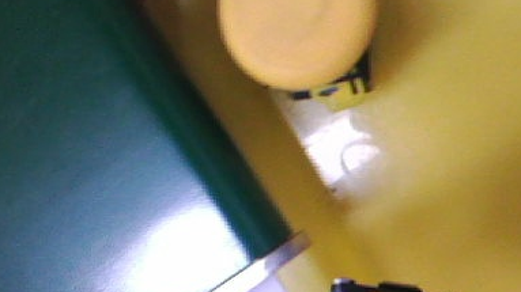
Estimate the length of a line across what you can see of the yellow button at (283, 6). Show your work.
Real span ≈ 3.8 cm
Endpoints: (218, 6), (376, 6)
Apparent span = 376 − 218 = 158 px
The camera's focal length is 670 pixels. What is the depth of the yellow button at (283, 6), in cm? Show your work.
Distance from the camera = focal length × real span / apparent span = 670 × 3.8 / 158 = 16.1 cm
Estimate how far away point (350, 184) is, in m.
0.242
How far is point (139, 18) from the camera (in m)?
0.179
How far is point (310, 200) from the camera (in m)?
0.232
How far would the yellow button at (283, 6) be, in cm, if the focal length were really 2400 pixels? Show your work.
Distance from the camera = focal length × real span / apparent span = 2400 × 3.8 / 158 = 57.7 cm
